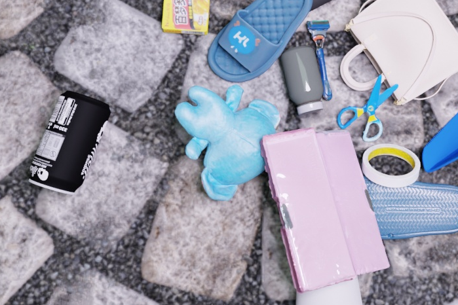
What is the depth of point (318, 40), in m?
1.023
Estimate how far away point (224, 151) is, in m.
0.887
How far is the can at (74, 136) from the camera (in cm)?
92.4
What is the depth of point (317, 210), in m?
0.879
